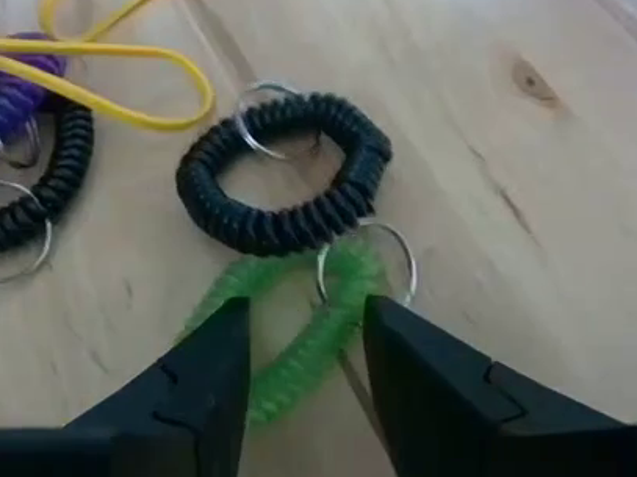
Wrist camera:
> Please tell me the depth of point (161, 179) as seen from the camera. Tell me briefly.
Along the camera's viewing axis, point (161, 179) is 13.1 centimetres out.
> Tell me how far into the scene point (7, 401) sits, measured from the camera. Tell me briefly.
Point (7, 401) sits 10.6 centimetres from the camera.
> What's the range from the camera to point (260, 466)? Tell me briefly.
Measured from the camera, point (260, 466) is 10.3 centimetres away.
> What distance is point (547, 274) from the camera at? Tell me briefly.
The distance between the lens and point (547, 274) is 12.4 centimetres.
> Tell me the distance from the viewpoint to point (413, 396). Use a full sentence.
The distance from the camera to point (413, 396) comes out to 8.4 centimetres.
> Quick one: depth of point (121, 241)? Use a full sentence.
Seen from the camera, point (121, 241) lies at a depth of 12.3 centimetres.
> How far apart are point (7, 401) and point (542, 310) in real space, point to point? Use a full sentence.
Point (542, 310) lies at a distance from point (7, 401) of about 12.1 centimetres.
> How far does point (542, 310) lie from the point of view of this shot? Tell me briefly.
The camera sees point (542, 310) at a depth of 12.0 centimetres.
